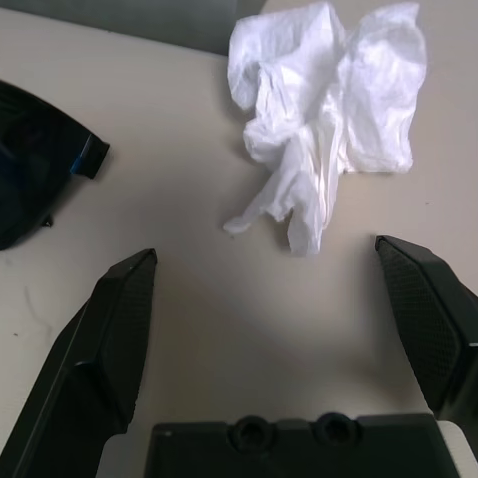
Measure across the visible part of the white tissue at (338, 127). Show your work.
True span ≈ 5.1 cm
Endpoints: (246, 126), (408, 129)
Span in pixels = √((408 - 246)² + (129 - 126)²) = 162 px
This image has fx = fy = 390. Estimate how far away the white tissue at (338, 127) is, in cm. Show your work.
Depth = focal length · true span / span in pixels = 390 · 5.1 / 162 = 12.3 cm
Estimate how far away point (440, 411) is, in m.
0.083
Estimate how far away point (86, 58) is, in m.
0.168
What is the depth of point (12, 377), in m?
0.108
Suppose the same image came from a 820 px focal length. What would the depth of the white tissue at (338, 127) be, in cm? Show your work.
Depth = focal length · true span / span in pixels = 820 · 5.1 / 162 = 25.8 cm
